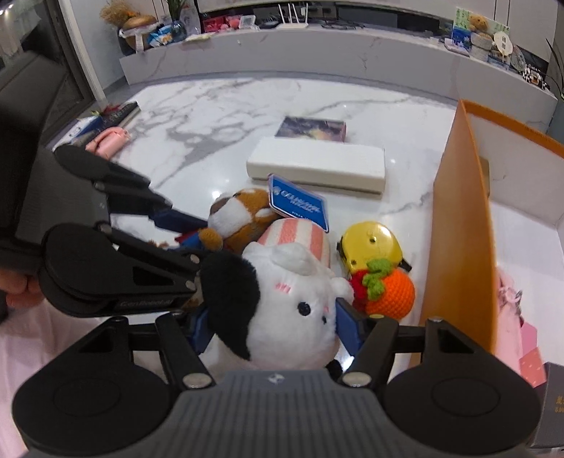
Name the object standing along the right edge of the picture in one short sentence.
It is an open cardboard box with a white interior.
Please report the distance between the lens and the orange crochet fruit at pixel (x=389, y=290).
Depth: 18 cm.
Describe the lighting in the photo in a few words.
Bright and fairly even.
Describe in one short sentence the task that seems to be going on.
A gripper seems to be picking up or moving a soft toy among other small items on a table.
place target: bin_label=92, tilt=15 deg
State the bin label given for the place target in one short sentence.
The bin label is 92.
